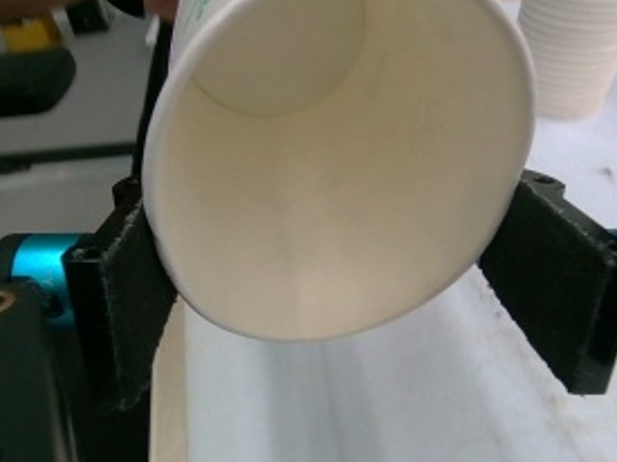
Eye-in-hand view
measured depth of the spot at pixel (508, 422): 18.9 cm.
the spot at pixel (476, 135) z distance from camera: 9.8 cm.
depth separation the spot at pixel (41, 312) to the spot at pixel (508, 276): 3.6 cm.
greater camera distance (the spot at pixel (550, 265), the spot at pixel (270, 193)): The spot at pixel (270, 193).
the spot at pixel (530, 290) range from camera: 9.5 cm.
